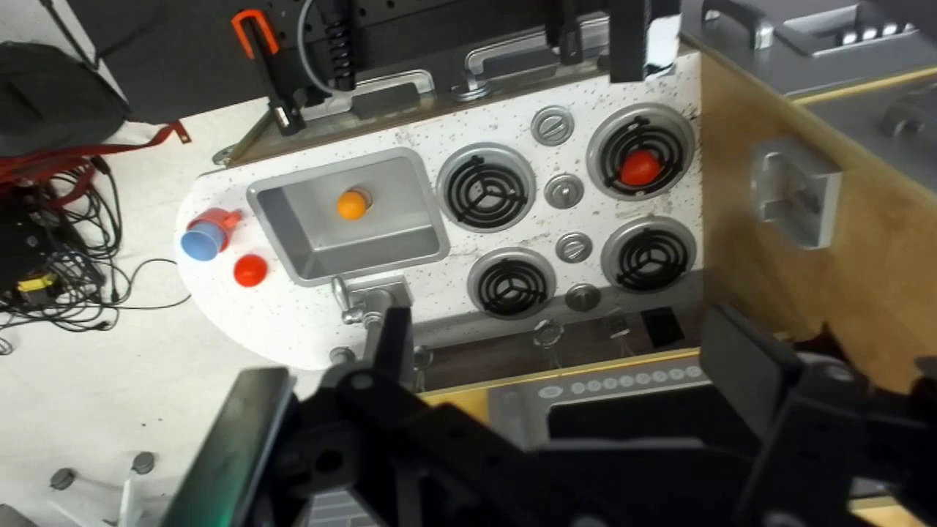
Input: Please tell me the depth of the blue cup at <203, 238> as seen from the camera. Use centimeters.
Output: Approximately 69.8 centimeters.
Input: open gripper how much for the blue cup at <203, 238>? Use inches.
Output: Approximately 1.9 inches.
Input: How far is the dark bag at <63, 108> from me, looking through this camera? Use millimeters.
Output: Approximately 1069 millimeters.
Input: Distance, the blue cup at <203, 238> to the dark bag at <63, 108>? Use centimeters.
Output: Approximately 65.3 centimeters.
